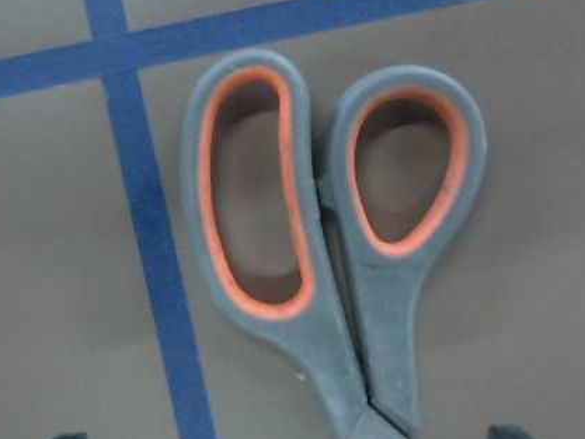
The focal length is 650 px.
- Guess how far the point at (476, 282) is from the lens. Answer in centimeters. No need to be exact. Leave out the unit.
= 18
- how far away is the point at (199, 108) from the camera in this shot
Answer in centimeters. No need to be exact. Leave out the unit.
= 17
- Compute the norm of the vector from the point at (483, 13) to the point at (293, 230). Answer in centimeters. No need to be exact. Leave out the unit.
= 8
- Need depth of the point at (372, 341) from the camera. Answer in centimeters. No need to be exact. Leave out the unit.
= 17
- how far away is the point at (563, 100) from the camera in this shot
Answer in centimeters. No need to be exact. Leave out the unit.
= 18
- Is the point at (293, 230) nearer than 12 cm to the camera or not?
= No
